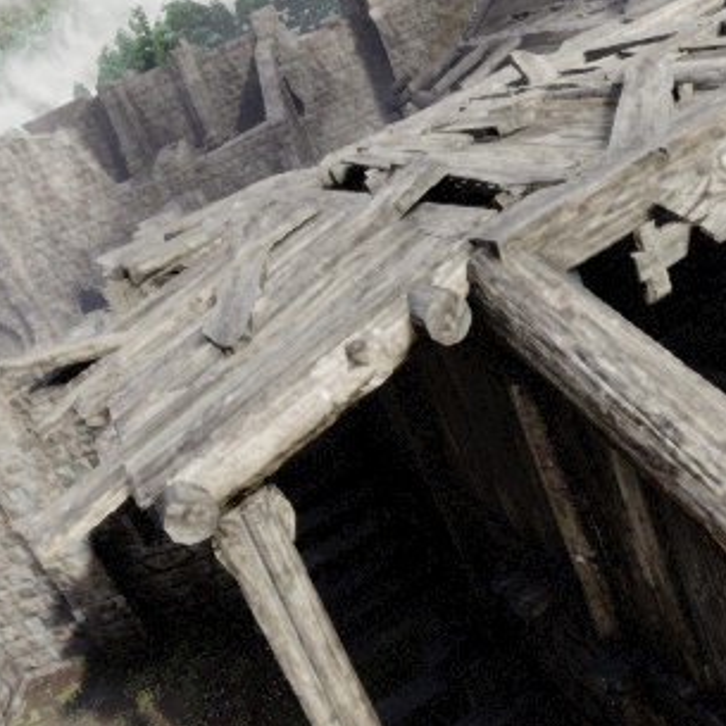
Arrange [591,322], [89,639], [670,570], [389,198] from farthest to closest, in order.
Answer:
[89,639], [389,198], [670,570], [591,322]

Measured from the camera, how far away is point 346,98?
37201 millimetres

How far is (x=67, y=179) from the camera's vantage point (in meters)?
33.8

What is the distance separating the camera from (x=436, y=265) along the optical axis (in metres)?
4.73

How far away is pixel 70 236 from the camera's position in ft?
114

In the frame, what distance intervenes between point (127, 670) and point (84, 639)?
55.9 inches

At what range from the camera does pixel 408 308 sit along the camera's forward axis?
182 inches

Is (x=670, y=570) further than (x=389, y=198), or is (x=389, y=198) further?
(x=389, y=198)

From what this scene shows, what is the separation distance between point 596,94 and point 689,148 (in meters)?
2.38

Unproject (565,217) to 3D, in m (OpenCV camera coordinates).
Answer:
(1.23, -0.89, 4.60)

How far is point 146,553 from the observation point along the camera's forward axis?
1736 centimetres

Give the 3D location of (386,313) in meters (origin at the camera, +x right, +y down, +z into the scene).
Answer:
(0.15, -0.32, 4.66)

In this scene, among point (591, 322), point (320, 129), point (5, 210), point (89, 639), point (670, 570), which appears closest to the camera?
point (591, 322)

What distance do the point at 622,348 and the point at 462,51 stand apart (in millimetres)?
25549

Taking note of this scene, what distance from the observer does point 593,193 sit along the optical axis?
4.64 m

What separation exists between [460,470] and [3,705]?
1587cm

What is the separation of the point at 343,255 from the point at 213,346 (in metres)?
1.18

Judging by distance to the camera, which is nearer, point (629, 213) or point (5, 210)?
point (629, 213)

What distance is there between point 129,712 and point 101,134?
111 ft

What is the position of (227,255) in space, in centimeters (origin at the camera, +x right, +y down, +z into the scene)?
(-137, -110, 766)

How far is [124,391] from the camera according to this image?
605 cm

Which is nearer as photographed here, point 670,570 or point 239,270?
point 670,570

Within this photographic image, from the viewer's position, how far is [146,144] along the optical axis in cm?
4192
